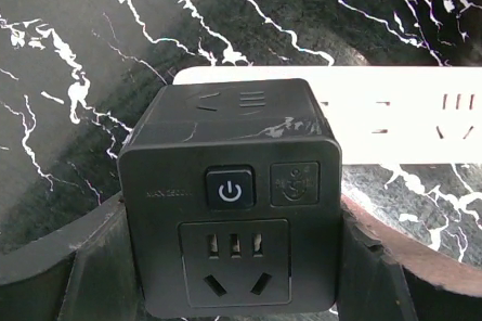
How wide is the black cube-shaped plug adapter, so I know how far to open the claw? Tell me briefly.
Probably around 5.9cm.
